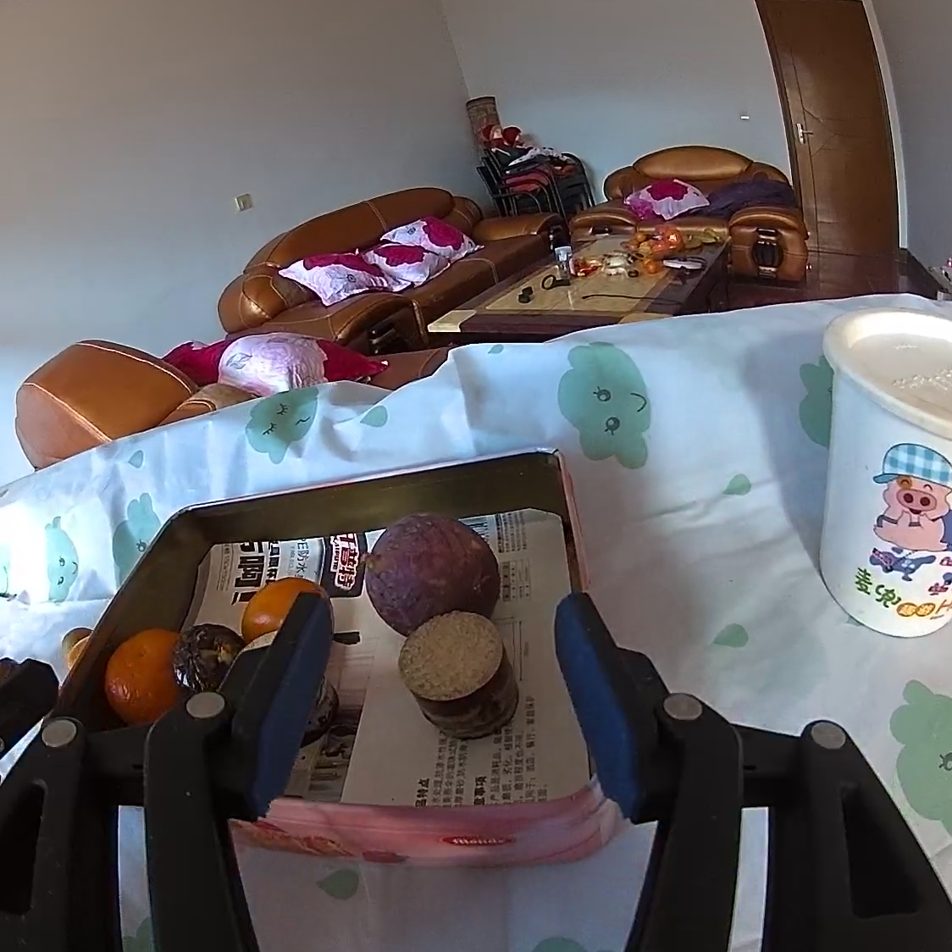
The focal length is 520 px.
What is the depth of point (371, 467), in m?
0.251
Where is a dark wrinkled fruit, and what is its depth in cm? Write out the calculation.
Position in the image: (426, 568)
Edges: (365, 586), (493, 554)
Apparent size = √((493 − 365)² + (586 − 554)²) = 132 px
Physical size ≈ 4.7 cm
Distance = focal length × physical size ÷ apparent size = 520 × 4.7 ÷ 132 = 18.5 cm
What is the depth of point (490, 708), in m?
0.150
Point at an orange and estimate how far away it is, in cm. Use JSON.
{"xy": [139, 687], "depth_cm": 16.7}
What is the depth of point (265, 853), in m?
0.134
